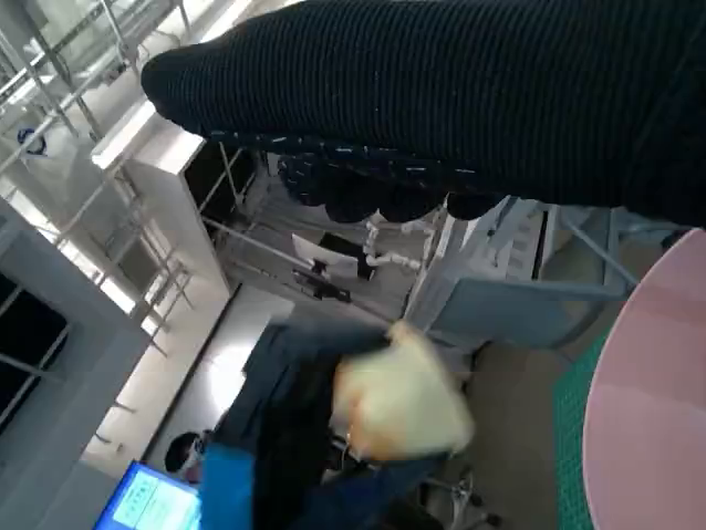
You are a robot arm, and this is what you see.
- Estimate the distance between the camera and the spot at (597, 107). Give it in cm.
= 6.5
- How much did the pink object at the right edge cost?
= Can't tell from a photo.
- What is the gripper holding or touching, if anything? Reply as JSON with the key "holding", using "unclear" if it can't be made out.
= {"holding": "unclear"}
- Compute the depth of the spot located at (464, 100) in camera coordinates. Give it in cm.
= 7.2
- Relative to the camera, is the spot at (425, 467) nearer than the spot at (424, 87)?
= nope
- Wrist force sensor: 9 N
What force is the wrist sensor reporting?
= The wrist sensor is reporting 9 N.
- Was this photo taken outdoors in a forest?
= No, it's indoors.
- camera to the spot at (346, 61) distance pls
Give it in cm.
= 7.5
